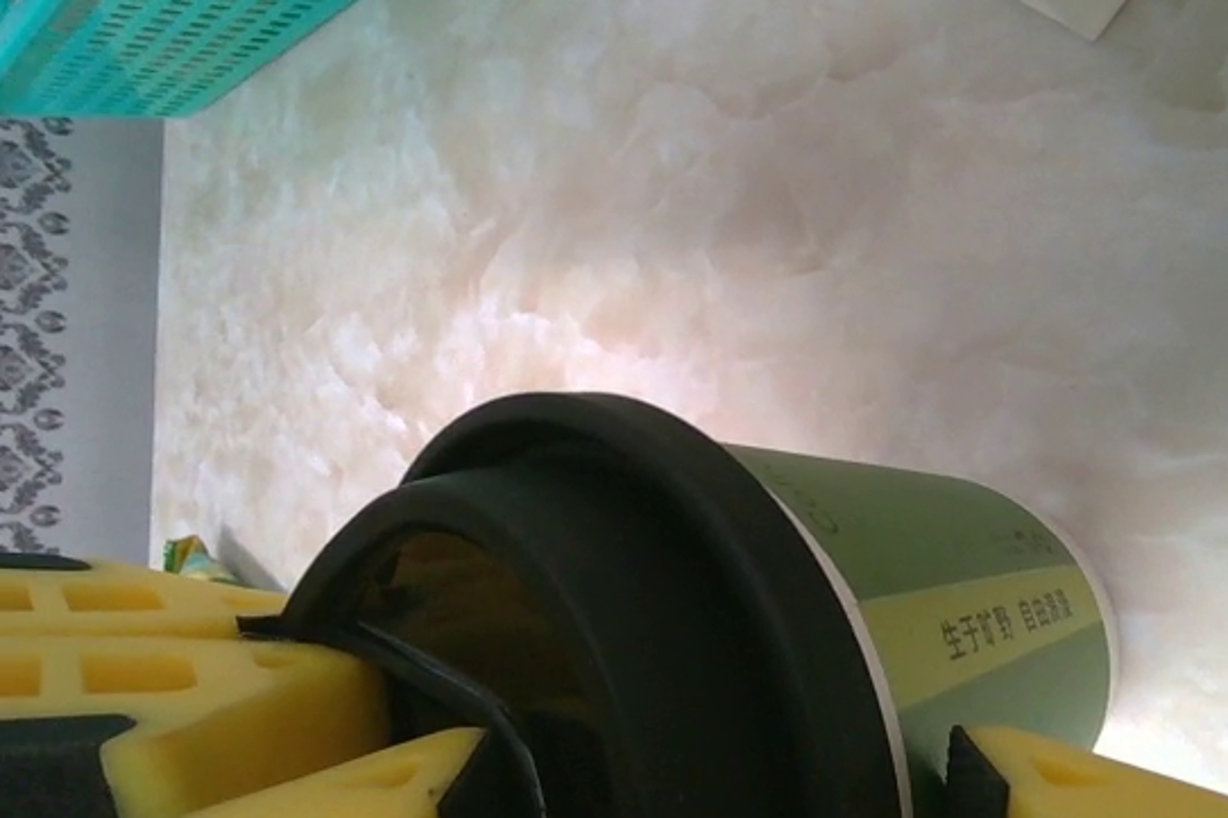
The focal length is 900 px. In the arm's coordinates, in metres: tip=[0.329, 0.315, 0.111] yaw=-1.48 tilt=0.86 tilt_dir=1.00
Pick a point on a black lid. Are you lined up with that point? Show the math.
Black lid: pixel (576, 560)
Where the gripper would land if lowered straight down: (731, 772)
Error right in the image ~ -0.002 m
Error up in the image ~ 0.023 m
Image right, in the arm's axes = (cos(yaw), sin(yaw)) = (cos(-1.48), sin(-1.48)) = (0.091, -0.996)
Image up, in the arm's axes = (-sin(yaw), cos(yaw)) = (0.996, 0.091)
Move = error right * image right + error up * image up = -0.002 * (0.091, -0.996) + 0.023 * (0.996, 0.091) = (0.023, 0.004) m
Target = tip + move = (0.329, 0.315) + (0.023, 0.004) = (0.352, 0.319) m
Distance to move = sqrt(0.023**2 + 0.004**2) = 0.023 m
Lined up (within 0.02 m)? 0.023 >= 0.02, so no
